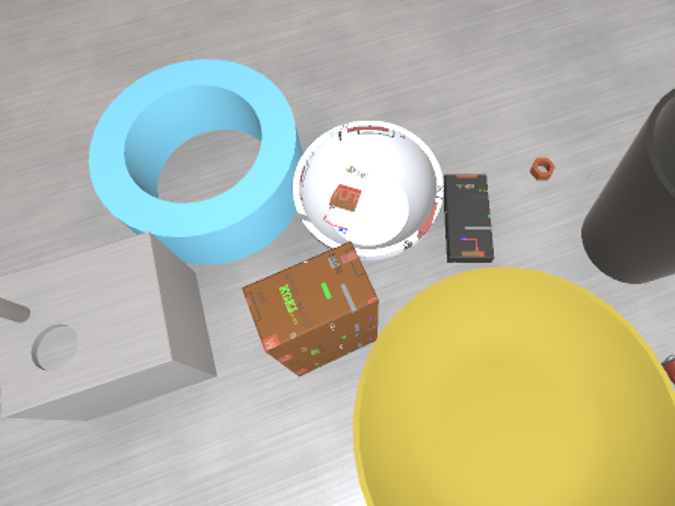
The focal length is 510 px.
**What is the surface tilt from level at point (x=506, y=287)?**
50°

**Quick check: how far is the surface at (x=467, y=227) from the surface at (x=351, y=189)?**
0.075m

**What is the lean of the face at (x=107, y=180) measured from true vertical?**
90°

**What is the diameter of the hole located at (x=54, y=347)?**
0.020m

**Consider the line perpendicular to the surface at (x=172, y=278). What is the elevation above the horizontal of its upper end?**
0°

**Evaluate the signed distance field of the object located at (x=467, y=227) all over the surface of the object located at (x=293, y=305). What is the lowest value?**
0.057m

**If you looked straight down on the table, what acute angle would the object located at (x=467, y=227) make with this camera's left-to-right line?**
88°

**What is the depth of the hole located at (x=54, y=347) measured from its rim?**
0.004m

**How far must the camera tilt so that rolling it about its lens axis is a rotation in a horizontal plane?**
19°

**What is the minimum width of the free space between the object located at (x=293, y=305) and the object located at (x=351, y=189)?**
0.013m

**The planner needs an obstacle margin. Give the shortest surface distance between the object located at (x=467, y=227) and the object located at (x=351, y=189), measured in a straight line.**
0.012m

